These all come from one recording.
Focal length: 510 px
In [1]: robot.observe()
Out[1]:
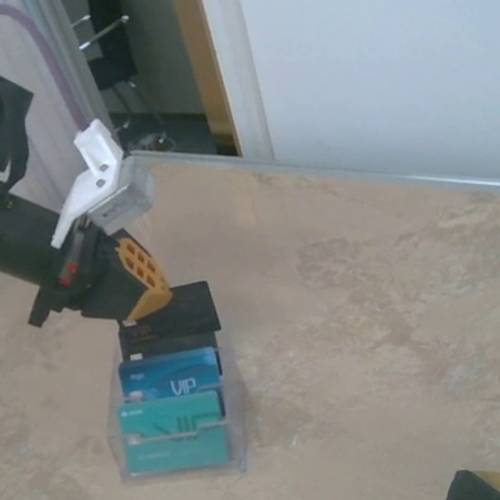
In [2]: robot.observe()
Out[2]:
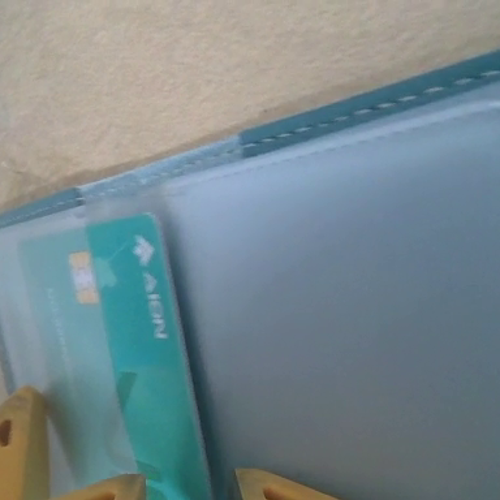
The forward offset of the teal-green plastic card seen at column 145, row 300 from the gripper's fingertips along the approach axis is 20 mm.
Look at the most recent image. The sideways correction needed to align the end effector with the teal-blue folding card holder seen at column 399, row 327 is 30 mm right.
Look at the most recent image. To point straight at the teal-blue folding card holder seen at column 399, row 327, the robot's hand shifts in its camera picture up.
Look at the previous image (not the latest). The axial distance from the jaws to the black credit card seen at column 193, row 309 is 334 mm.
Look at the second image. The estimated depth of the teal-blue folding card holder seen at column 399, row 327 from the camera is 74 mm.
